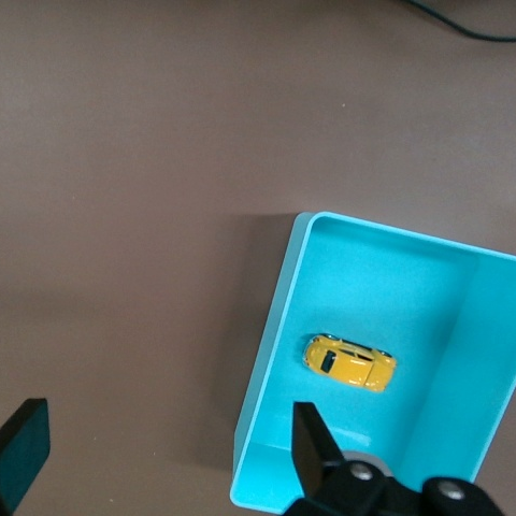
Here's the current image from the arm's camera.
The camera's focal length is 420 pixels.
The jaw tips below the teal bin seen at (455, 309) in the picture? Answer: yes
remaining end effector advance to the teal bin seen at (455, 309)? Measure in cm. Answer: 31.6 centimeters
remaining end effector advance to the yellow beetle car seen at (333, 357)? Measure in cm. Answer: 29.6 centimeters
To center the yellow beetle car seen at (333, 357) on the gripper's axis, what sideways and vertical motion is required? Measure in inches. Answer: right 6.4 inches, down 3.4 inches
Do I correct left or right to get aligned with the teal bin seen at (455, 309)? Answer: right
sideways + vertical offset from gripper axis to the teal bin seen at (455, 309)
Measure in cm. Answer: right 31.2 centimeters, down 3.5 centimeters
